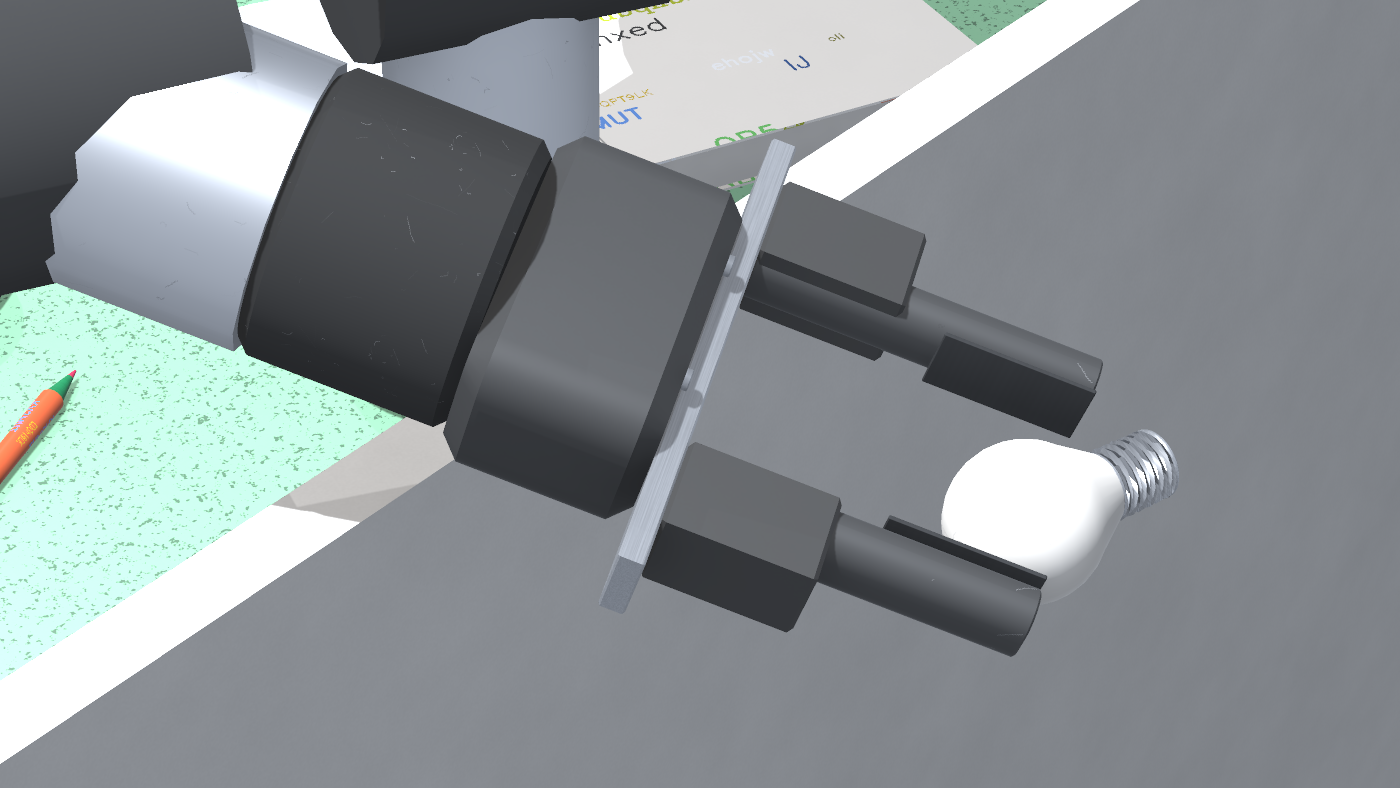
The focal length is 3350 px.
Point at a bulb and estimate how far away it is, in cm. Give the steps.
Pixel: (1056, 502)
Edge pixels: (1007, 441), (1108, 542)
Size in pixels = √((1108 − 1007)² + (542 − 441)²) = 143 px
True size ≈ 3.1 cm
Distance from the camera = focal length × true size / size in pixels = 3350 × 3.1 / 143 = 72.6 cm
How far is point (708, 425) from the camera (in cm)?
86.0
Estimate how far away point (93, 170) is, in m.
0.700
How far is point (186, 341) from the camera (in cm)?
109.1
